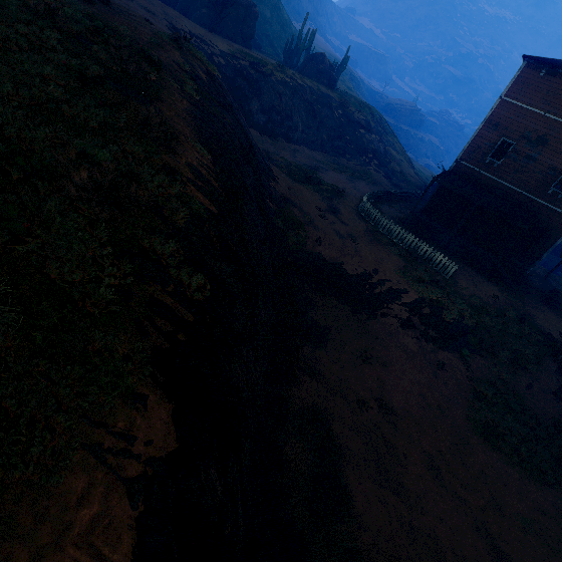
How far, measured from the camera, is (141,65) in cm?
1013

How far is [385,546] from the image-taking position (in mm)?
8061

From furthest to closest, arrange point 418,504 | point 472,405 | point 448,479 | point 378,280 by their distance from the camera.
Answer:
point 378,280 → point 472,405 → point 448,479 → point 418,504

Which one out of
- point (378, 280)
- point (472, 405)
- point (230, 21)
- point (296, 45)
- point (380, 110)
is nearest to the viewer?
point (472, 405)

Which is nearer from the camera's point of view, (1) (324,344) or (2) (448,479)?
(2) (448,479)

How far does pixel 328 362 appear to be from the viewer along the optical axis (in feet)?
41.2

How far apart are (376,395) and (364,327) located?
3765 mm

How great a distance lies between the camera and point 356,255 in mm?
17379

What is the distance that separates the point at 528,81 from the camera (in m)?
19.8

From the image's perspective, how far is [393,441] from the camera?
1081cm

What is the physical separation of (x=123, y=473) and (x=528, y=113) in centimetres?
2650

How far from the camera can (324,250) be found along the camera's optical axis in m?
16.8

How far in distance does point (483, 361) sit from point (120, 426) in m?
17.8

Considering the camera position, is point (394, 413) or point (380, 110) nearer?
point (394, 413)

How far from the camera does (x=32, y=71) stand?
20.9 feet

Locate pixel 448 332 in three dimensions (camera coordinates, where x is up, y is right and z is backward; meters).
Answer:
(-2.63, 8.43, -16.57)

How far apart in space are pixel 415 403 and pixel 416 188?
108 feet

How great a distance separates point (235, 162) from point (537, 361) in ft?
60.4

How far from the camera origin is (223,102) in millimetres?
16106

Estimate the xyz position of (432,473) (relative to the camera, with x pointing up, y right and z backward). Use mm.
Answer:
(-6168, 4827, -10398)

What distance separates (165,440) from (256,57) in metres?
37.5

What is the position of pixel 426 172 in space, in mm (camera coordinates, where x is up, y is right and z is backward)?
(20822, 27738, -63186)

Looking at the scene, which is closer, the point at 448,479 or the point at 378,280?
the point at 448,479
